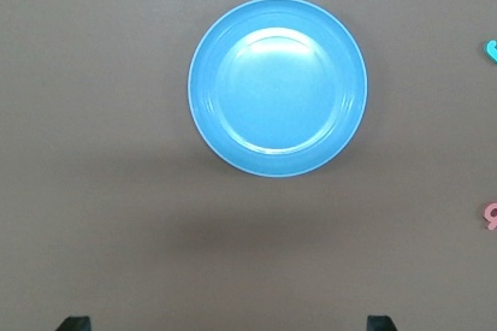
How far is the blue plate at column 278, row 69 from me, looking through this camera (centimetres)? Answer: Close to 53.0 cm.
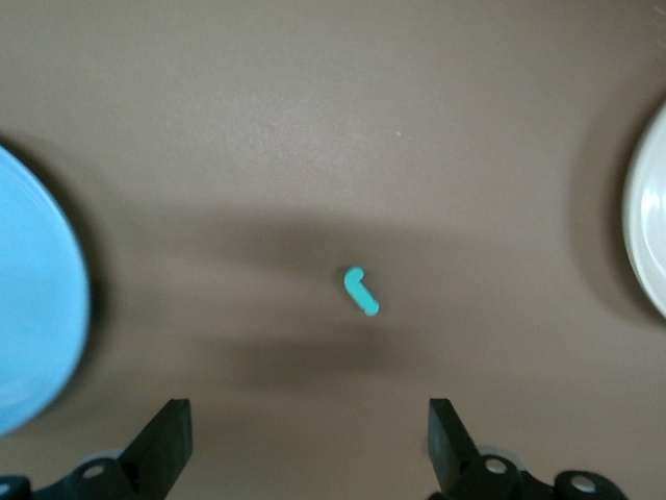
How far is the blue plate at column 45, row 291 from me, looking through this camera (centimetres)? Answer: Close to 24.1 cm.
